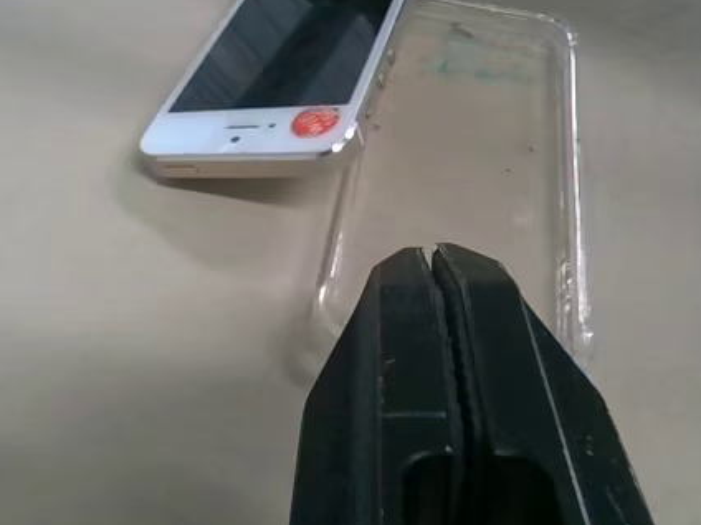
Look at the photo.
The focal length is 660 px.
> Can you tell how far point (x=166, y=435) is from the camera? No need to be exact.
Depth: 12 cm.
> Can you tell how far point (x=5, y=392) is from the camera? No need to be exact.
Depth: 12 cm.
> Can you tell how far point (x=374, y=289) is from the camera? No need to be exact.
Depth: 8 cm.
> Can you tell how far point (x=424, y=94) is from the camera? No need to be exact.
Depth: 18 cm.
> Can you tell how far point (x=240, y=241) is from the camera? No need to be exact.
Depth: 14 cm.
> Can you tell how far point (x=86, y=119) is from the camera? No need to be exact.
Depth: 16 cm.
